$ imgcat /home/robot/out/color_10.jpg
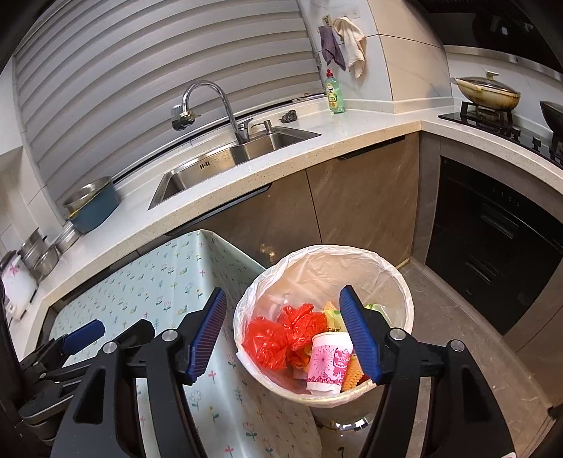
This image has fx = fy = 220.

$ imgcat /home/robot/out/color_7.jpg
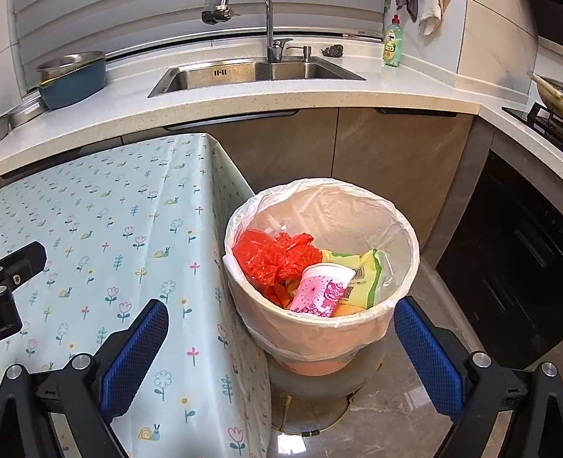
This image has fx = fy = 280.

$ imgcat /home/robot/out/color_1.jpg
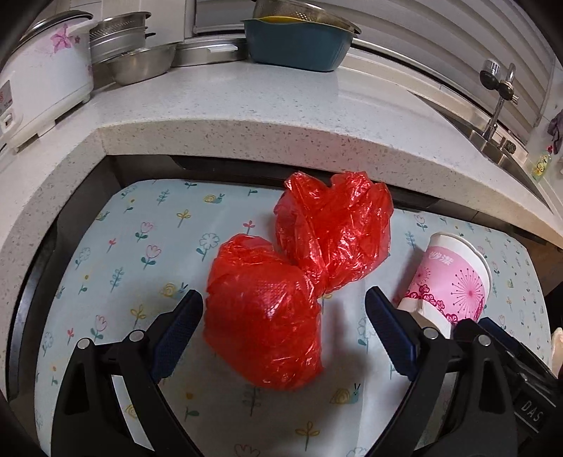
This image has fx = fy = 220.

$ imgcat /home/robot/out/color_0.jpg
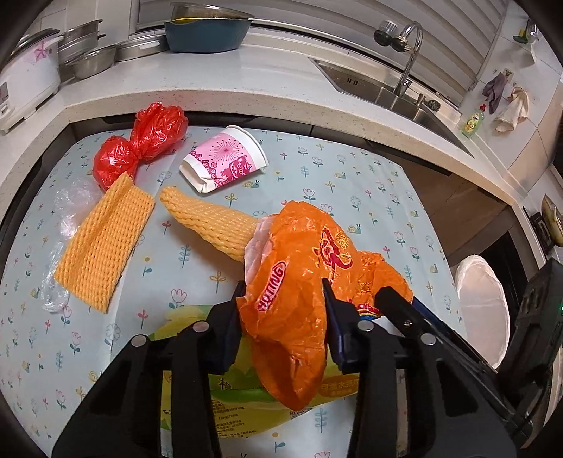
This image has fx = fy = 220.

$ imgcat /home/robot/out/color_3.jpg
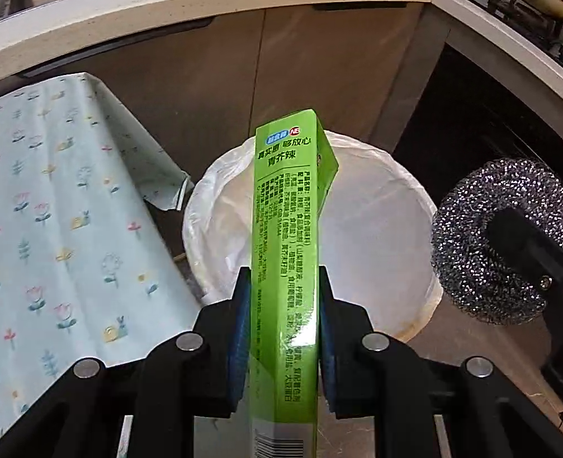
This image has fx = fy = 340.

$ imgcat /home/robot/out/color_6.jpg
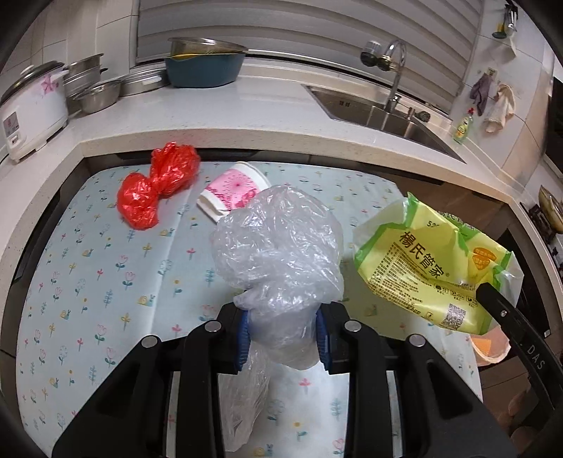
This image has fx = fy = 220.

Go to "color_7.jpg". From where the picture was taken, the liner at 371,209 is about 0.42m away.
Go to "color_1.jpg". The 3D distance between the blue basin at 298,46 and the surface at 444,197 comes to 0.38m.
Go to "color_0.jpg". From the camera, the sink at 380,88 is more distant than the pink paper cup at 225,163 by 0.45m.
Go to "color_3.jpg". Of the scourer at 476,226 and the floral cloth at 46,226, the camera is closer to the scourer.
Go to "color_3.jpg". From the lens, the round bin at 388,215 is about 0.40m away.
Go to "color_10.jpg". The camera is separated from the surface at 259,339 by 0.27m.
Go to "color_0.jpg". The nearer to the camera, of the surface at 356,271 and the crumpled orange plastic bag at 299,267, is the crumpled orange plastic bag at 299,267.
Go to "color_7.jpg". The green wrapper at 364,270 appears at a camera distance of 0.37m.
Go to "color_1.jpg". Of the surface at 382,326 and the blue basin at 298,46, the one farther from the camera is the blue basin at 298,46.
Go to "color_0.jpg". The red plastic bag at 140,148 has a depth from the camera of 0.22m.
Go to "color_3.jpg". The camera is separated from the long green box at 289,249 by 0.10m.
